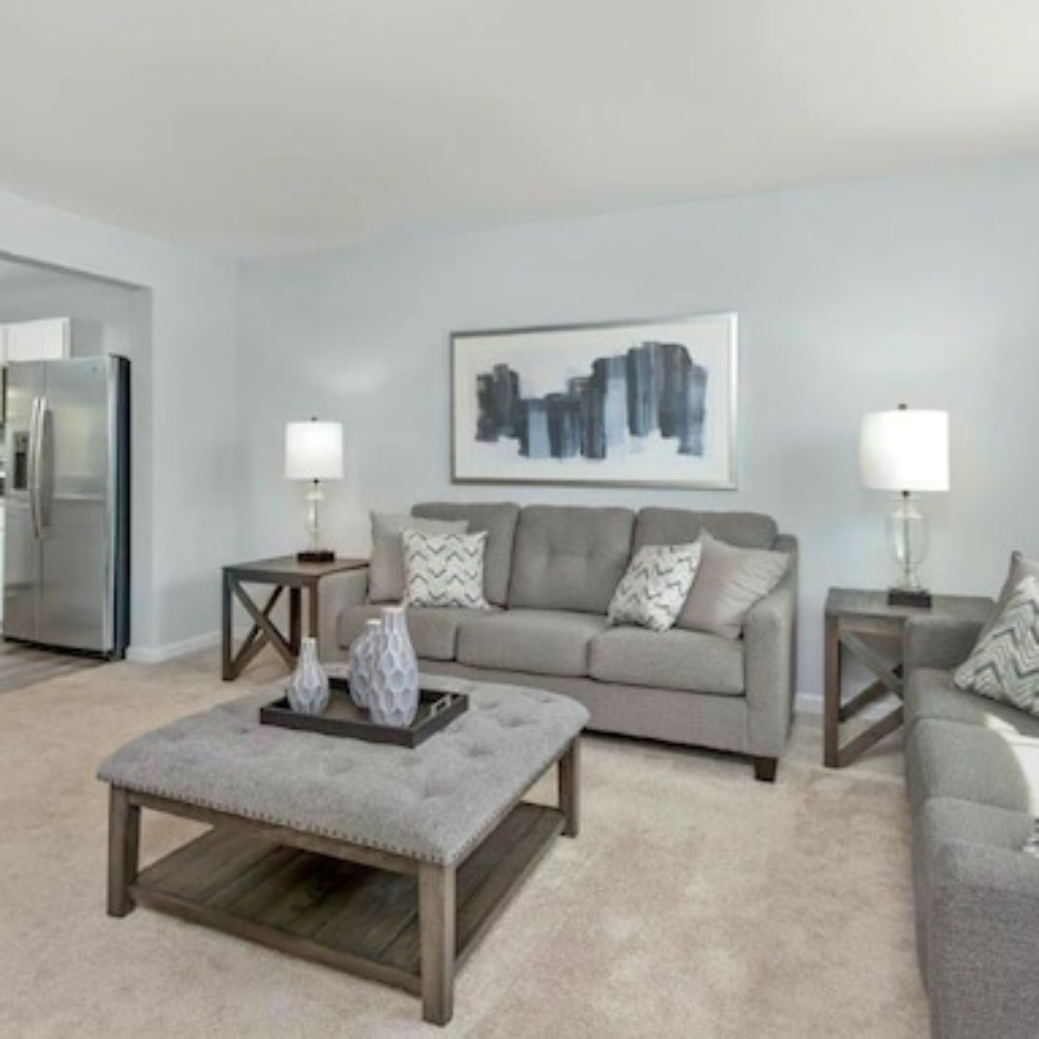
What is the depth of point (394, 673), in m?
2.12
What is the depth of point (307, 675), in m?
2.24
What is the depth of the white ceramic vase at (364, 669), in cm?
216.0
